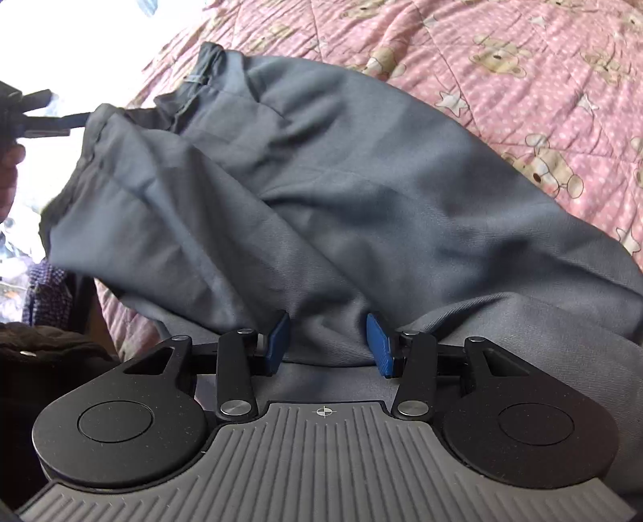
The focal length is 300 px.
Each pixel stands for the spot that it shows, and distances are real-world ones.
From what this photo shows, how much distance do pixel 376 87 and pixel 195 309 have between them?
194mm

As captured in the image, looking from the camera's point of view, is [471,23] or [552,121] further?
[471,23]

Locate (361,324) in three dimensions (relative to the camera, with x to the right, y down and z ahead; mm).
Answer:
(15, 37, 143)

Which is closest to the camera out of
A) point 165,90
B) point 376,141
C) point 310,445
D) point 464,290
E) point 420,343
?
point 310,445

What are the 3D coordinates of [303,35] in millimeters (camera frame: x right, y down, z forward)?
(-31, -247, 276)

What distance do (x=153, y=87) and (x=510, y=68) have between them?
0.484 meters

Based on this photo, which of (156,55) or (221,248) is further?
(156,55)

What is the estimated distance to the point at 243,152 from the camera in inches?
8.76

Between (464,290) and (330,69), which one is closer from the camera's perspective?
(464,290)

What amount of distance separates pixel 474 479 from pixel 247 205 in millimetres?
164

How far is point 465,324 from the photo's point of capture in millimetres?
126

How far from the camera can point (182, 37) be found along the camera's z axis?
0.388 metres

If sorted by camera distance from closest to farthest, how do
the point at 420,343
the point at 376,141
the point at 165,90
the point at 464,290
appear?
the point at 420,343 → the point at 464,290 → the point at 376,141 → the point at 165,90

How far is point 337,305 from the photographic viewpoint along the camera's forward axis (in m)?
0.147

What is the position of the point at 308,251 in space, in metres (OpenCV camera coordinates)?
(-0.012, 0.001, 0.166)

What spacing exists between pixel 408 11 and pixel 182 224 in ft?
1.010

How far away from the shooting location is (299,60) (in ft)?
0.787

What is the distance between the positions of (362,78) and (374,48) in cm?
6.8

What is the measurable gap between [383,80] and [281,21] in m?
0.201

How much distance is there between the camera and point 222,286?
0.452 ft

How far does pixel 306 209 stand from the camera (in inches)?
7.46

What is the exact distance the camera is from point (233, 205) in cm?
16.5

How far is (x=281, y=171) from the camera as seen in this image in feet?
0.642
